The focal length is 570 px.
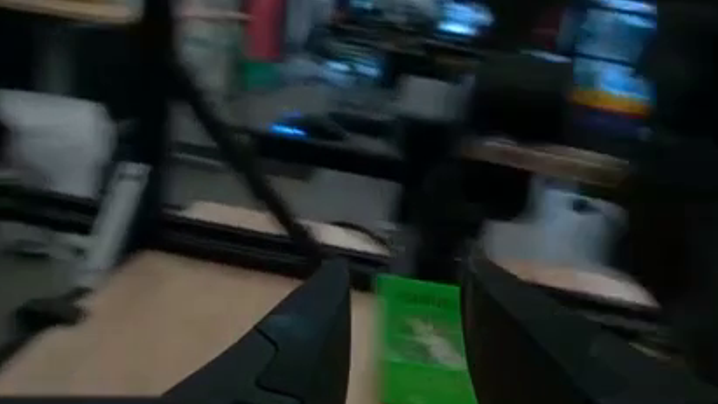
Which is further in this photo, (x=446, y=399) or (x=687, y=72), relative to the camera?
(x=446, y=399)

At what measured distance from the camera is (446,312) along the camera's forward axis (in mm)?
614

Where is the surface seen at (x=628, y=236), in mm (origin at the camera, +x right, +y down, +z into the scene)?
(84, 11, 177)

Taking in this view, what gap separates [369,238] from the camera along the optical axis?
819mm

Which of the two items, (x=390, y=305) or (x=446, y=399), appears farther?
(x=390, y=305)

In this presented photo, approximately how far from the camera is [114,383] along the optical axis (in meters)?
0.47

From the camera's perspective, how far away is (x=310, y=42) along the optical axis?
17.108 ft

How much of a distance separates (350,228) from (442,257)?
0.686 feet

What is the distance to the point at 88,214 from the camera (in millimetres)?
726

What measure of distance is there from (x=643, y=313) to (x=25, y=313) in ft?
2.28

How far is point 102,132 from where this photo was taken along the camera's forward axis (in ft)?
7.11

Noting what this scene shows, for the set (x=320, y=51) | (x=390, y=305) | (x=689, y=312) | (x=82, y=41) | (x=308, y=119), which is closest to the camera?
(x=689, y=312)

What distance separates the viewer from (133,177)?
65.9 centimetres

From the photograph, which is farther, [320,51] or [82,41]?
[320,51]

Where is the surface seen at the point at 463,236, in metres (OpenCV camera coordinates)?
(0.123, 0.041, 0.669)

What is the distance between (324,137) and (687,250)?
94.9 cm

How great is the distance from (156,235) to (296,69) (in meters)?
4.75

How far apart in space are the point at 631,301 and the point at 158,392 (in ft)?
1.91

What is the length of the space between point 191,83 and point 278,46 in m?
4.99

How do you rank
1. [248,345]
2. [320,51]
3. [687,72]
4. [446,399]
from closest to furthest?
[248,345] → [687,72] → [446,399] → [320,51]

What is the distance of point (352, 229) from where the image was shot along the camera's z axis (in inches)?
33.10

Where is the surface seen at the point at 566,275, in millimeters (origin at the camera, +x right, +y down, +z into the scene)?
(292, 103, 800)

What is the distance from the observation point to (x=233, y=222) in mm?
781
